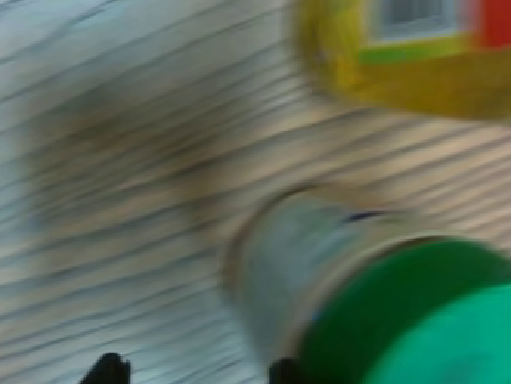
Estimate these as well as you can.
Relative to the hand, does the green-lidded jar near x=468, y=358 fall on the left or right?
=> Right
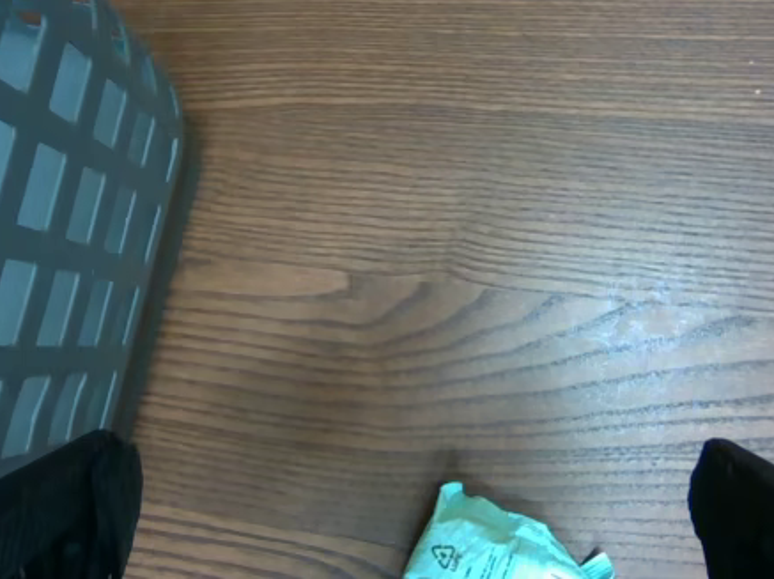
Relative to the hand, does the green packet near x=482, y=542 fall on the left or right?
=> Right
